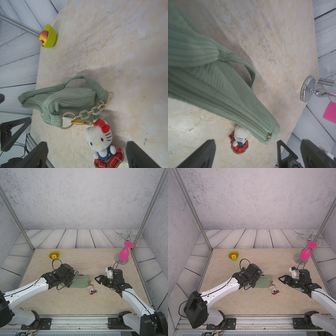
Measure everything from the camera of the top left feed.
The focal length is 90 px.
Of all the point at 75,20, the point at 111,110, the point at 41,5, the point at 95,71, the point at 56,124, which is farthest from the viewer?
the point at 41,5

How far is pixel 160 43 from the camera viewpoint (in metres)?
0.159

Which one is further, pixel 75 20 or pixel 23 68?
pixel 23 68

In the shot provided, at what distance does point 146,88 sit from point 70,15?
41.5 centimetres

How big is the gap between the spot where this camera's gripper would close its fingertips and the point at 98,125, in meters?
0.096

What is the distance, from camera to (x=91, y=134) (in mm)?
180

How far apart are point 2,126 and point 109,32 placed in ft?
1.090

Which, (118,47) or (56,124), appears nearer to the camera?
(56,124)

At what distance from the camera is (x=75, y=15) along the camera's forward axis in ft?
1.272

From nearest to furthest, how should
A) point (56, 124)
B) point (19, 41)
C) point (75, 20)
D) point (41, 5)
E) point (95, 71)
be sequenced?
1. point (56, 124)
2. point (95, 71)
3. point (75, 20)
4. point (41, 5)
5. point (19, 41)

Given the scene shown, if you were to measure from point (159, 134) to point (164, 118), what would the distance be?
2.5 centimetres

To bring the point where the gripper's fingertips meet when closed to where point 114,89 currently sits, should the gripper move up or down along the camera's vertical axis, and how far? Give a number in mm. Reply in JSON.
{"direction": "up", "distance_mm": 43}

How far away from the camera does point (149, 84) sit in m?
0.162

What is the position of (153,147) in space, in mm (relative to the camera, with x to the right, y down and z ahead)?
(112, 96, 144)

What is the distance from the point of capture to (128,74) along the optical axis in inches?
7.59

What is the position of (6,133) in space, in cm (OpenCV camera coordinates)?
(-17.5, 10.5, 21.4)

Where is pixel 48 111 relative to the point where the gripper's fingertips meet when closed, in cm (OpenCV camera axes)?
(-6.7, -0.9, 7.7)

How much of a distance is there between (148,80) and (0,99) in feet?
0.861

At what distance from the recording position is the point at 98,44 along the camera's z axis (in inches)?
10.63

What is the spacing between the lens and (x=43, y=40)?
46.4 centimetres

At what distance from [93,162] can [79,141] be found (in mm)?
63

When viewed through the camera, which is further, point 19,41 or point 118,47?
point 19,41

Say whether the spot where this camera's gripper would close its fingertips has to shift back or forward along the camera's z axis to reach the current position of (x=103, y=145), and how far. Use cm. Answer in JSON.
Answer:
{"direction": "forward", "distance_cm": 7.3}

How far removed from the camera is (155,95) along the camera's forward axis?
153mm

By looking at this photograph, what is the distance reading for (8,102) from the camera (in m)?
0.627

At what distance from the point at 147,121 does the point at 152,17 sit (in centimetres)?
17.6

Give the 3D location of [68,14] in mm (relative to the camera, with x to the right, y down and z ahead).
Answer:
(-69, -288, 436)
